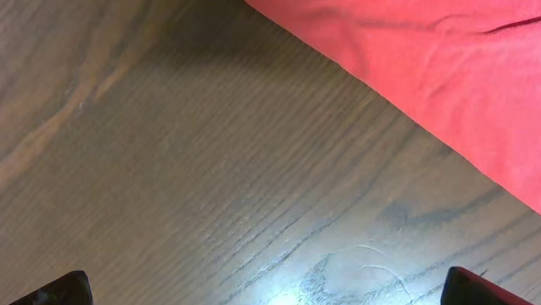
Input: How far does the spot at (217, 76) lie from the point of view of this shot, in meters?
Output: Around 0.230 meters.
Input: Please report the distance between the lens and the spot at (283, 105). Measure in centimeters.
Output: Estimated at 22.8 centimeters.
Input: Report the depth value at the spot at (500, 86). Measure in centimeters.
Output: 21.6 centimeters.
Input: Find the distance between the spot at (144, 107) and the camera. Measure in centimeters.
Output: Roughly 23.5 centimeters from the viewpoint.
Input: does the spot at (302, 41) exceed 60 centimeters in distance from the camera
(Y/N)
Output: N
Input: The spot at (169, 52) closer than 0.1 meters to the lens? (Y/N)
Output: N
